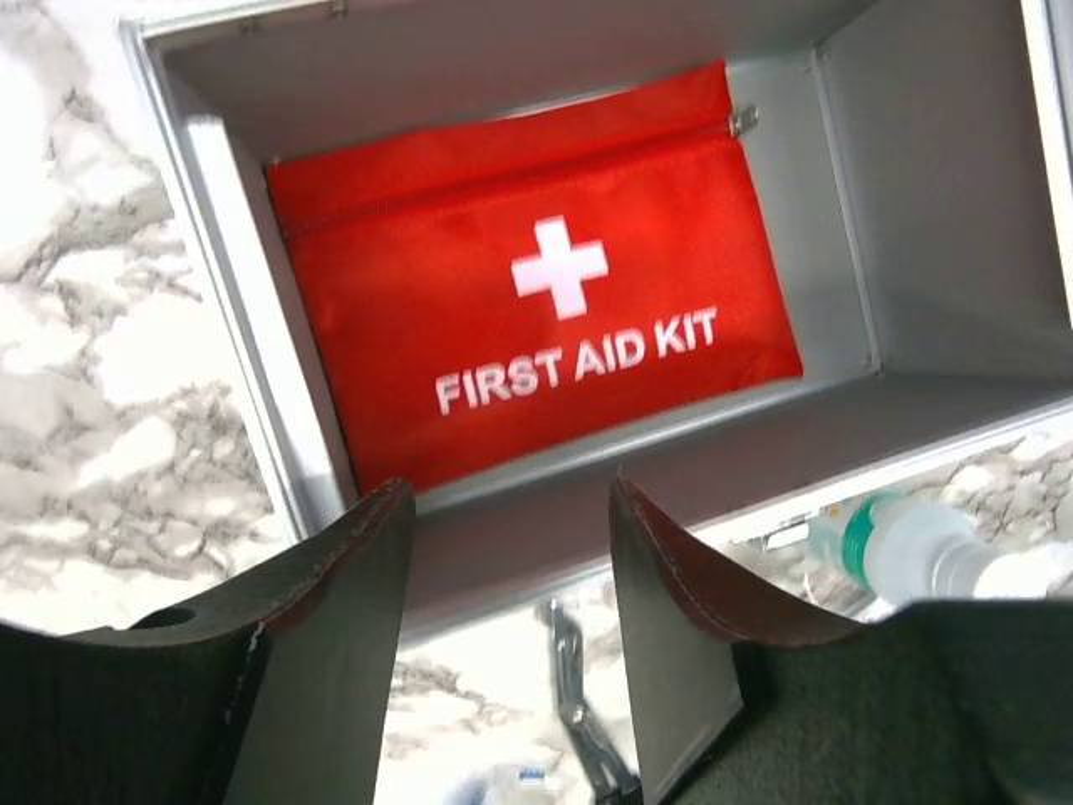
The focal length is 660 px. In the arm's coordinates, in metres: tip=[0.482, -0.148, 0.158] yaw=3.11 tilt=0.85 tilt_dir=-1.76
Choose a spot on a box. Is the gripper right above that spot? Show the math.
Box: at (907, 146)
Spot straight below the gripper: (473, 448)
Offset right in the picture ≈ 0.166 m
Offset up in the picture ≈ 0.118 m
Picture right, in the arm's axes = (cos(yaw), sin(yaw)) = (cos(3.11), sin(3.11)) = (-1.000, 0.032)
Picture up, in the arm's axes = (-sin(yaw), cos(yaw)) = (-0.032, -1.000)
Move = offset right × picture right + offset up × picture up = 0.166 × (-1.000, 0.032) + 0.118 × (-0.032, -1.000) = (-0.170, -0.113) m
Goal = tip + move = (0.482, -0.148) + (-0.170, -0.113) = (0.312, -0.261) m
Distance to move = √((-0.170)² + (-0.113)²) = 0.204 m
Lined up (within 0.02 m)? 0.204 ≥ 0.02, so no
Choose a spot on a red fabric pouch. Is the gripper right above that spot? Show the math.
Red fabric pouch: at (530, 284)
Spot straight below the gripper: (473, 448)
Offset right in the picture ≈ 0.021 m
Offset up in the picture ≈ 0.064 m
Picture right, in the arm's axes = (cos(yaw), sin(yaw)) = (cos(3.11), sin(3.11)) = (-1.000, 0.032)
Picture up, in the arm's axes = (-sin(yaw), cos(yaw)) = (-0.032, -1.000)
Move = offset right × picture right + offset up × picture up = 0.021 × (-1.000, 0.032) + 0.064 × (-0.032, -1.000) = (-0.023, -0.063) m
Goal = tip + move = (0.482, -0.148) + (-0.023, -0.063) = (0.459, -0.211) m
Distance to move = √((-0.023)² + (-0.063)²) = 0.067 m
Lined up (within 0.02 m)? 0.067 ≥ 0.02, so no
